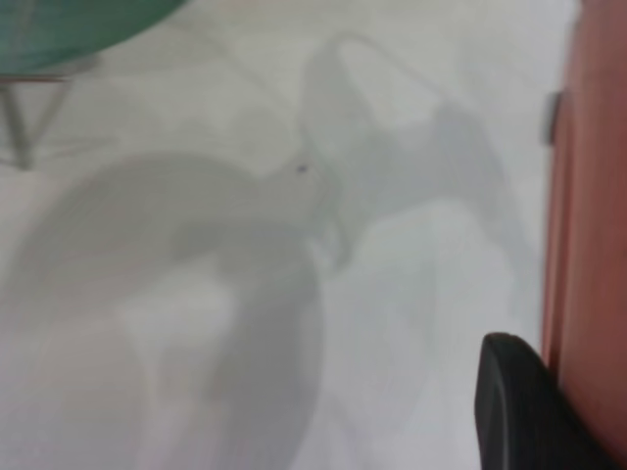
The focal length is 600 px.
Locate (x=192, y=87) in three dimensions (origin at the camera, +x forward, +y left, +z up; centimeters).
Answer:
(19.4, 4.1, 5.0)

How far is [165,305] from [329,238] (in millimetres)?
64

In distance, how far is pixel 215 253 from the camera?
190 millimetres

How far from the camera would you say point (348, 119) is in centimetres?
22.7

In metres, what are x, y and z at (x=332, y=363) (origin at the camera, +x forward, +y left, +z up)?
(0.209, -0.004, -0.042)

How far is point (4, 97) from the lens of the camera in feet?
0.538

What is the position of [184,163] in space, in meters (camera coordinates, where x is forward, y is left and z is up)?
(0.189, 0.043, 0.025)

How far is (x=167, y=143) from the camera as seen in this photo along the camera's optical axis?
0.612 feet

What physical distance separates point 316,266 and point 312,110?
0.189ft

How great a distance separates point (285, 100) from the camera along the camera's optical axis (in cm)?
21.3

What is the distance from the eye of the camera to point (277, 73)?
0.213m

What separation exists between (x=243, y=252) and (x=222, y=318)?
0.023 metres

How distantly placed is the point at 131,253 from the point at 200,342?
0.034m

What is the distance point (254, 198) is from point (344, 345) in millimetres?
61

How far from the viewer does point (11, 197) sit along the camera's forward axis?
0.528 ft

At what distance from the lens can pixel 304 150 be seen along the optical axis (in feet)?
0.704

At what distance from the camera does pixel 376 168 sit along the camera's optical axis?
0.763 feet
